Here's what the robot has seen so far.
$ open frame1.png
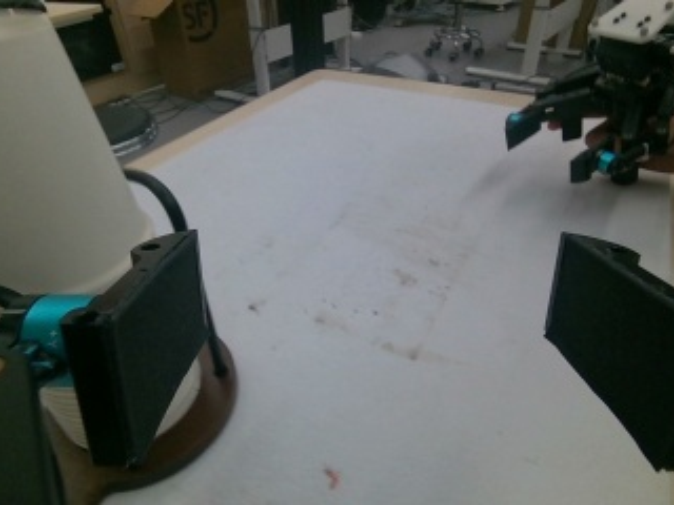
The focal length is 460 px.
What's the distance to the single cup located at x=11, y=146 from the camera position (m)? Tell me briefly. About 0.14 m.
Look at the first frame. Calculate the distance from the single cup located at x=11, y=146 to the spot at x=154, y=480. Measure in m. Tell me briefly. roughly 0.17 m
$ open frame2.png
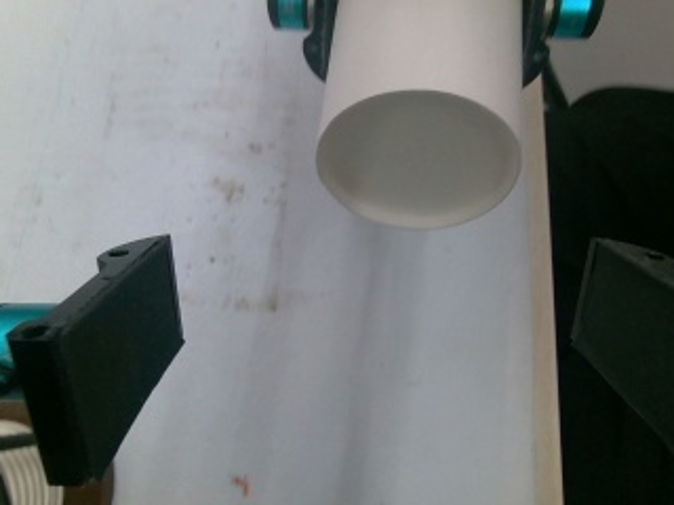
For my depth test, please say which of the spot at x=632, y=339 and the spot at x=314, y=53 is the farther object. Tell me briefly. The spot at x=314, y=53 is deeper.
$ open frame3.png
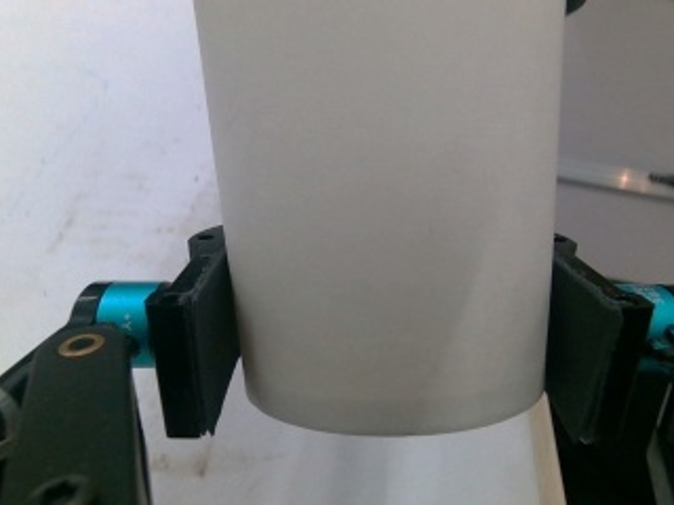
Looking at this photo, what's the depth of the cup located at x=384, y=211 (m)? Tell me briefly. About 0.06 m from the camera.
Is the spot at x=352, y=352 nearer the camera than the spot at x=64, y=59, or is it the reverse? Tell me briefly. The spot at x=352, y=352 sits closer.
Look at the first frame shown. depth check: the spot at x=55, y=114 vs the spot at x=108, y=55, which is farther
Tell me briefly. The spot at x=108, y=55 is the farther one.
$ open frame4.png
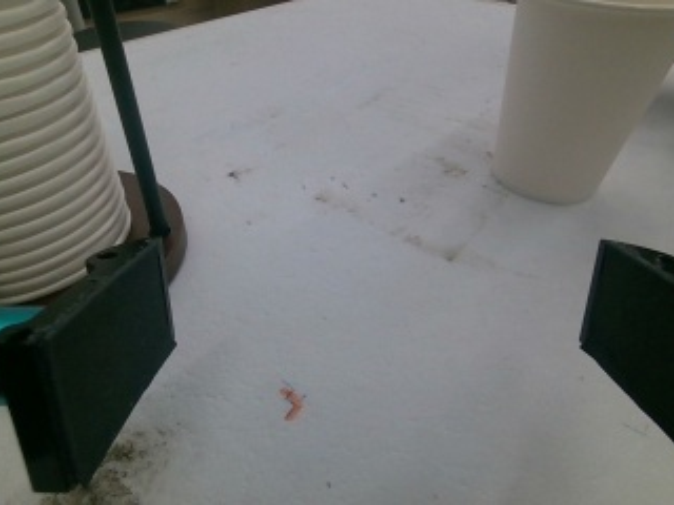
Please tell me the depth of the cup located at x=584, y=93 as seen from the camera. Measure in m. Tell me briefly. Its depth is about 0.18 m.
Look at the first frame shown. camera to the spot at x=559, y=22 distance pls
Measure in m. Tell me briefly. Roughly 2.87 m from the viewpoint.
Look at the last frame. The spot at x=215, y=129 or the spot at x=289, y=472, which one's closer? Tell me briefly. The spot at x=289, y=472, it seems.
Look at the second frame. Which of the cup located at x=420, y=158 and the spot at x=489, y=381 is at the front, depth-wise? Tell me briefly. The cup located at x=420, y=158, I think.
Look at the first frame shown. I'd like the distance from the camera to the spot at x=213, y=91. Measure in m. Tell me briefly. 2.57 m or so.
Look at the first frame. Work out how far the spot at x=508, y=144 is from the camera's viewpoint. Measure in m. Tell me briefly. Roughly 0.43 m from the viewpoint.
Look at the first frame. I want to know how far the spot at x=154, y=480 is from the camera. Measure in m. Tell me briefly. Roughly 0.22 m from the viewpoint.
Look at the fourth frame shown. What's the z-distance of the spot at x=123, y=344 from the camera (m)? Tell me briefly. Somewhere near 0.08 m.
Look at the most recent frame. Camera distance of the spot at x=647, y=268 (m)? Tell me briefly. Approximately 0.08 m.
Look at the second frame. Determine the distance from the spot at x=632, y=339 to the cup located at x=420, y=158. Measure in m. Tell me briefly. Roughly 0.07 m in a straight line.
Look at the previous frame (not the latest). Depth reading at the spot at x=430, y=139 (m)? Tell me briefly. 0.06 m or so.
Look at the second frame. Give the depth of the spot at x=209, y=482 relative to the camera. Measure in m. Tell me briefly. Estimated at 0.23 m.
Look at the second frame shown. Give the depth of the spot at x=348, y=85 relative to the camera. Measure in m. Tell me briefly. The depth is 0.12 m.
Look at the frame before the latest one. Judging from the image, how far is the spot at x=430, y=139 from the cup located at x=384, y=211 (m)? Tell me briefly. It's about 0.01 m.
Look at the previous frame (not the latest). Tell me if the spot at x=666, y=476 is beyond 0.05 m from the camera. yes
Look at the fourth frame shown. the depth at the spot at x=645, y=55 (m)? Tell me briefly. Around 0.17 m.
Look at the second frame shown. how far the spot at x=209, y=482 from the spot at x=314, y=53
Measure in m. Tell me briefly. It comes to 0.21 m.
